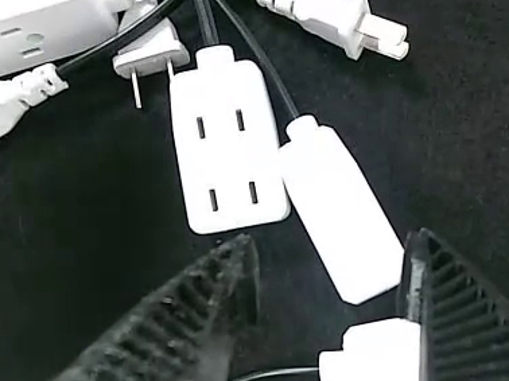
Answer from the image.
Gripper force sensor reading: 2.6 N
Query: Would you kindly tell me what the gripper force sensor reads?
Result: 2.6 N
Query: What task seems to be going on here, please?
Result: Possibly picking up or sorting electrical cords.
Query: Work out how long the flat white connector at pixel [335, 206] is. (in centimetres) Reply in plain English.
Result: Taking its longest dimension, the flat white connector at pixel [335, 206] measures about 5.6 cm.
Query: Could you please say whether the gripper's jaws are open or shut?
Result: They are open.
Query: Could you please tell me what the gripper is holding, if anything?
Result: The gripper doesn't appear to be holding anything, though its right finger is very close to or touching a white piece.
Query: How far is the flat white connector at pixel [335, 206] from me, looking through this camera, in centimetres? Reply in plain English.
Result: The estimated depth of the flat white connector at pixel [335, 206] from the camera is 16.5 cm.
